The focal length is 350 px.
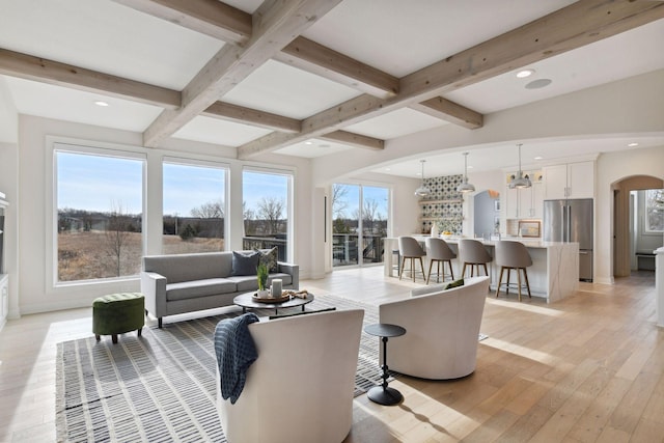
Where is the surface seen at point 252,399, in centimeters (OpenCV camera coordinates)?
(-40, 90, 176)

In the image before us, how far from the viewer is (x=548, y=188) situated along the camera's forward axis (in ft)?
25.2

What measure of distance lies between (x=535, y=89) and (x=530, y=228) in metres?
5.64

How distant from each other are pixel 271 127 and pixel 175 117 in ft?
3.92

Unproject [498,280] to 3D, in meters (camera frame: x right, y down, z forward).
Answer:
(2.85, 1.01, 5.95)

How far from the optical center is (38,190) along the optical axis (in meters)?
4.80

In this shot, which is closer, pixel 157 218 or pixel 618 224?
pixel 157 218

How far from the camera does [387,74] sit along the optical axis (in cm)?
337

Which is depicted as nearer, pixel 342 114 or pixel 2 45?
pixel 2 45

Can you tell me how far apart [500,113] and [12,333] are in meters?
6.31

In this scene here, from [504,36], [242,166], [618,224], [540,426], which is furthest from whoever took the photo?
[618,224]

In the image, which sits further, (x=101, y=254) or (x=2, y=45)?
(x=101, y=254)

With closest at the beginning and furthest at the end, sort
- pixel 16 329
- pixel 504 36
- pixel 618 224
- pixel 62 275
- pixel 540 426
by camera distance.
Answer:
pixel 540 426, pixel 504 36, pixel 16 329, pixel 62 275, pixel 618 224

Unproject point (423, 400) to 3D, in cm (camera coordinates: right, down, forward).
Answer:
(65, 126, 244)

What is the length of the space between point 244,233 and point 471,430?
5.46 m

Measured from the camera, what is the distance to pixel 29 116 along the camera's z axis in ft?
15.5

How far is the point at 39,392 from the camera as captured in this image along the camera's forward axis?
101 inches

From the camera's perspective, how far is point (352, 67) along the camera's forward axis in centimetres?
302

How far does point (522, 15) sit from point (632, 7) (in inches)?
23.5

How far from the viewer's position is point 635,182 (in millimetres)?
7531

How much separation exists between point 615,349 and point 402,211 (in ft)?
23.8

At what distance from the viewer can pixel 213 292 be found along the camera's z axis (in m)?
4.52

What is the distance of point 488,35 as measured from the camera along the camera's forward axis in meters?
2.66
